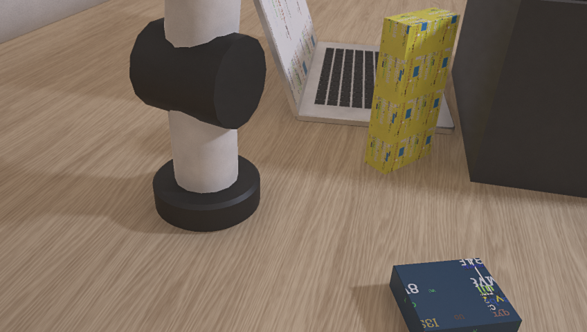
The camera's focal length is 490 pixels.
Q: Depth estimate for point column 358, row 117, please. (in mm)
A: Approximately 716 mm.
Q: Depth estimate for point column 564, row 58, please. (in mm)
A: Approximately 508 mm.
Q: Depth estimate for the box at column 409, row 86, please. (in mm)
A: Approximately 558 mm.
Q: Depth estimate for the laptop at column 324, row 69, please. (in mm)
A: Approximately 869 mm.
